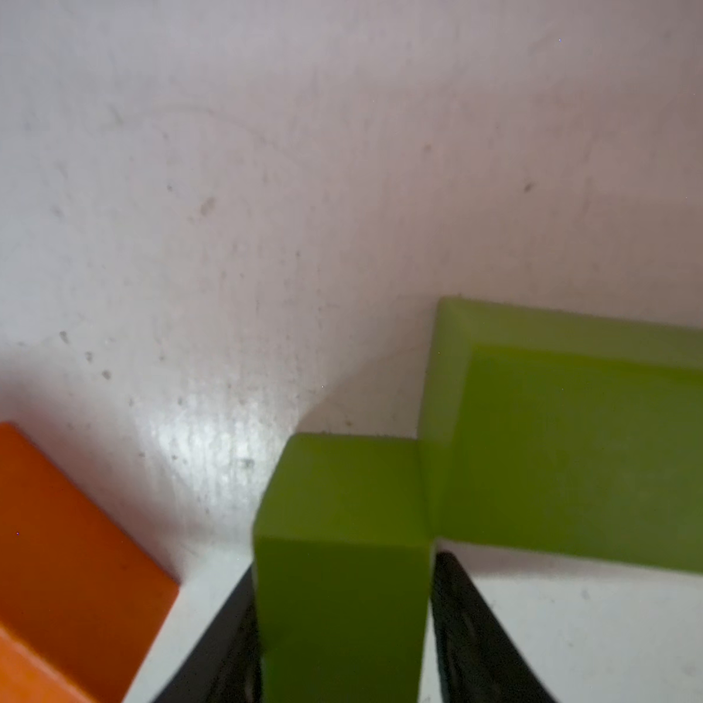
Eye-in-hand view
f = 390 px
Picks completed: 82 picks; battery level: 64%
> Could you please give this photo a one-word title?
Blocks
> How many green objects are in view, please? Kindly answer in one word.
Two
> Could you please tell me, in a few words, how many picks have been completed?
82 picks completed
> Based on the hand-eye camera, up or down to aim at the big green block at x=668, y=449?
Looks like up.
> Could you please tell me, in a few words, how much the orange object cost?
Sorry, the photo can't show that.
